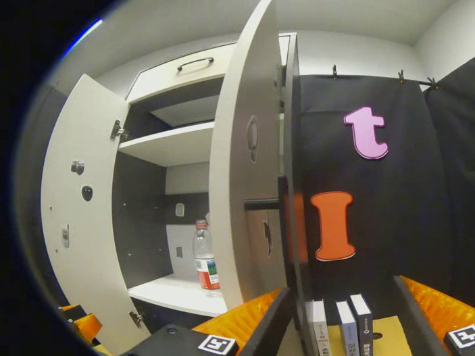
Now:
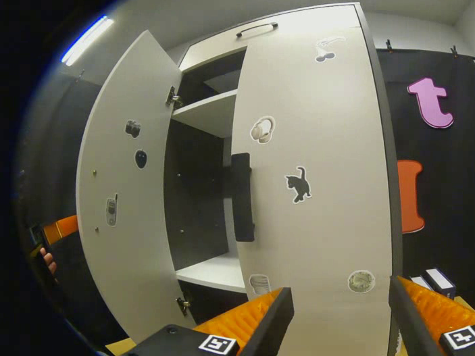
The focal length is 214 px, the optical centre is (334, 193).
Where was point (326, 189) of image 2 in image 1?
hidden
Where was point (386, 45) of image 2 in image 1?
[332, 71]
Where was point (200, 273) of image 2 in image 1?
[148, 292]
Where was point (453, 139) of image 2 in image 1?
[386, 169]
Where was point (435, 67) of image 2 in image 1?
[377, 95]
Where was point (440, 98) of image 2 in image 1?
[376, 127]
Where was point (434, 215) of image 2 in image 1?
[364, 242]
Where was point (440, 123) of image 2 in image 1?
[374, 153]
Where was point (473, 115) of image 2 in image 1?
[410, 144]
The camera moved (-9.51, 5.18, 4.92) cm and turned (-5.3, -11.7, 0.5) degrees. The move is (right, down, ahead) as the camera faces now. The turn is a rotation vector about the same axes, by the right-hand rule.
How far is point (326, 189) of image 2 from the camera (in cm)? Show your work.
Same point in image 1: hidden, so can't triangulate
Estimated depth ≈ 30.8 cm
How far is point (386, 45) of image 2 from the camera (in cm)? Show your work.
Same point in image 1: (332, 71)
Lens distortion: too large to triangulate
Estimated depth ≈ 84.7 cm
